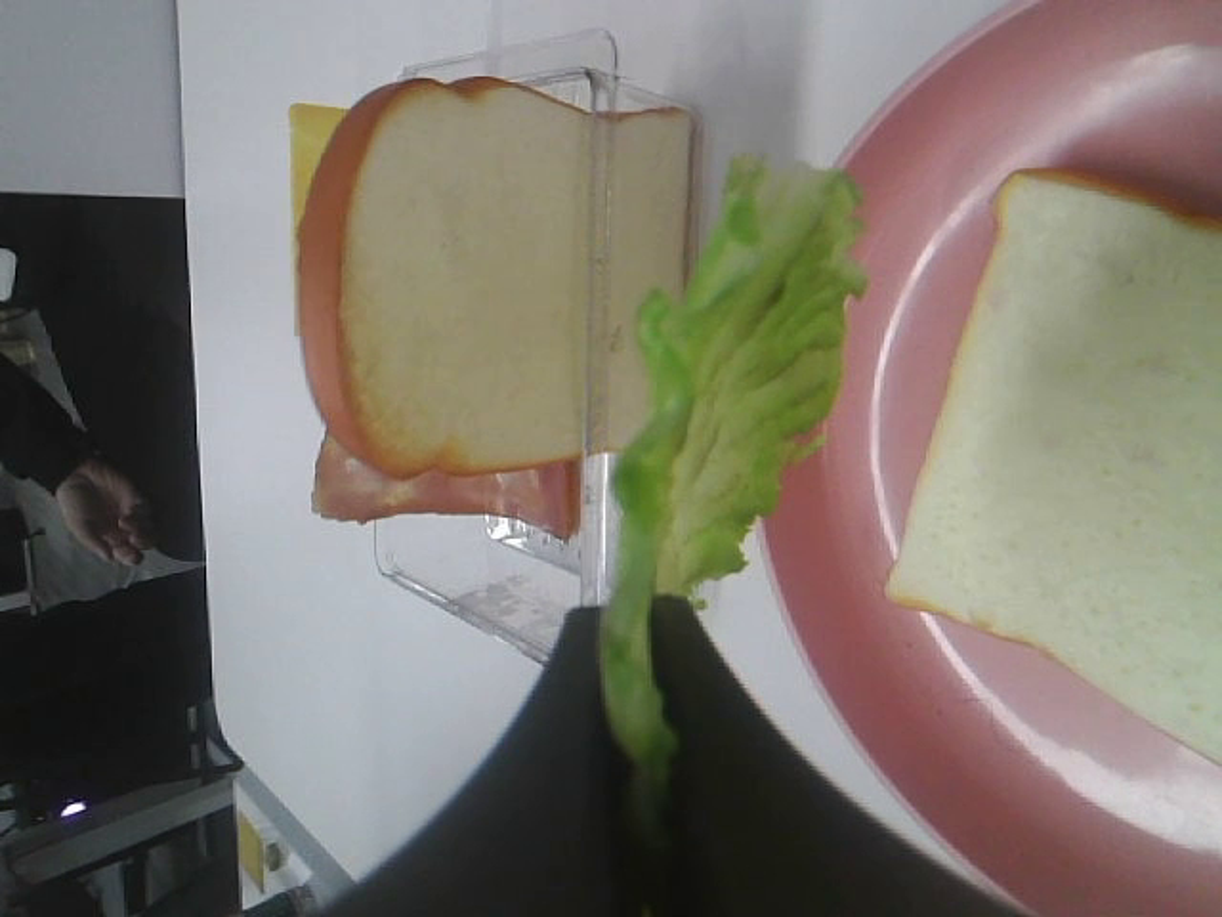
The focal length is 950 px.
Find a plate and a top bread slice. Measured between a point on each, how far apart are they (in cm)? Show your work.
Plate: pixel (1089, 812), depth ≈ 22.0 cm
Top bread slice: pixel (443, 237), depth ≈ 22.9 cm
Difference across the image ≈ 20.0 cm
Depth difference = 22.9 - 22.0 = 0.9 cm
Straight-line distance = sqrt(difference across the image^2 + depth difference^2) = sqrt(20.0^2 + 0.9^2) = 20.0 cm
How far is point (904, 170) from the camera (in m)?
0.23
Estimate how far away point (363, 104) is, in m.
0.22
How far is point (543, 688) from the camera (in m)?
0.10
